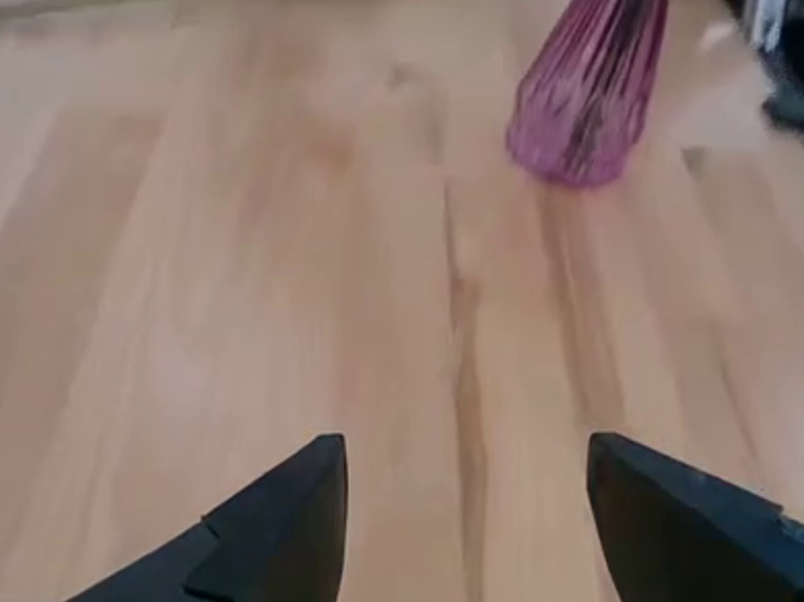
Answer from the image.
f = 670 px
[request] How far apart are the fingertips and the purple-pink vase seen at column 588, row 85? Tell me briefly.
[reply] 26.1 cm in a straight line.
